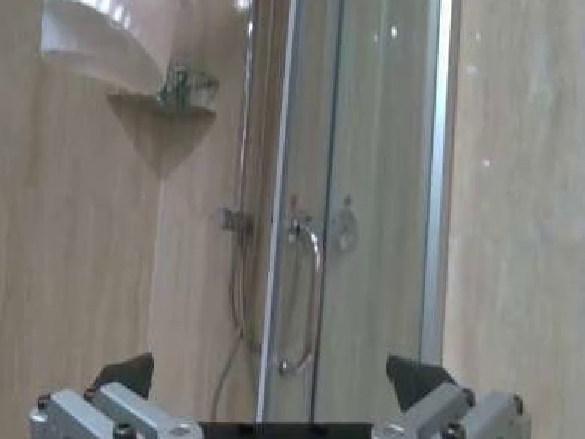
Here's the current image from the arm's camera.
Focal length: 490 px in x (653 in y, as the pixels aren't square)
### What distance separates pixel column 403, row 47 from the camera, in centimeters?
About 99.9 cm

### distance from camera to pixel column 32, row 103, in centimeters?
About 113.4 cm

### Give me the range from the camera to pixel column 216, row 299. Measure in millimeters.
About 1259 mm

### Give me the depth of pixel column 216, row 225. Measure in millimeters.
About 1290 mm

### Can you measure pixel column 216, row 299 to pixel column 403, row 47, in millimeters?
About 644 mm

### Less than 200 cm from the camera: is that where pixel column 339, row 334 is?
Yes

